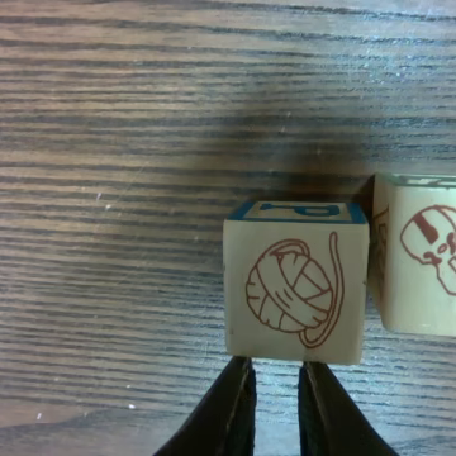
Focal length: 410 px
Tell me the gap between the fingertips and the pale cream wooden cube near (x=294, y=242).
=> roughly 3.5 centimetres
